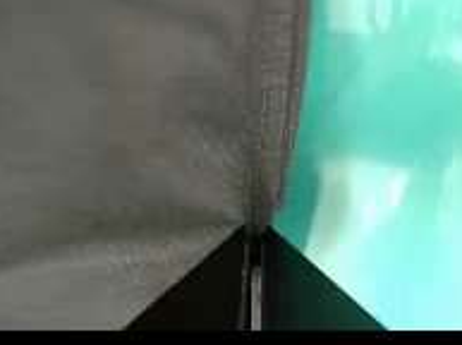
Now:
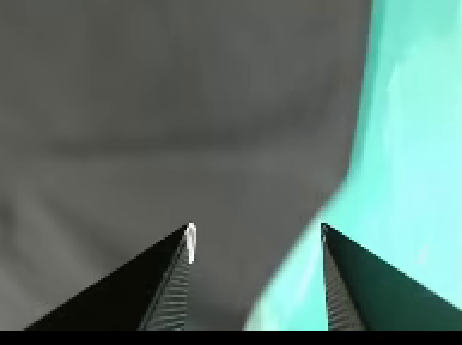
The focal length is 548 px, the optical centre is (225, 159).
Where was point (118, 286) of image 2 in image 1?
on the gripper
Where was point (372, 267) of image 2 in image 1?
on the gripper
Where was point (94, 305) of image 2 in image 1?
on the gripper
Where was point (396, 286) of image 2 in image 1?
on the gripper
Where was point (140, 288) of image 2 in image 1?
on the gripper
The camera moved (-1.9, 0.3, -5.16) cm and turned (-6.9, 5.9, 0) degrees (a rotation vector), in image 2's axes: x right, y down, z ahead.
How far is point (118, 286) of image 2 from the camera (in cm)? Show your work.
Same point in image 1: it moves with the camera, so can't triangulate
Depth by eye ≈ 12.2 cm
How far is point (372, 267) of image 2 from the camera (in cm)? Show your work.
Same point in image 1: it moves with the camera, so can't triangulate
Depth by eye ≈ 13.3 cm
